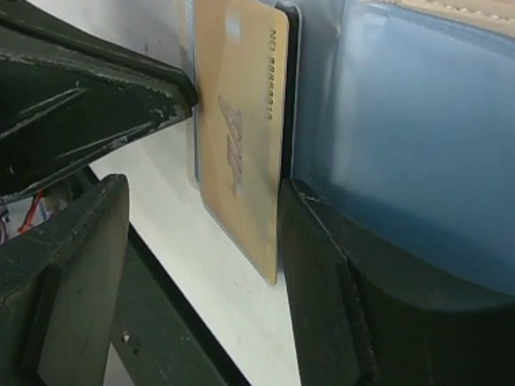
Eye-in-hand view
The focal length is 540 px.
(1) Please find the distance between the gold card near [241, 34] and the gripper's fingertips. I need it in inches.
Solution: 1.7 inches
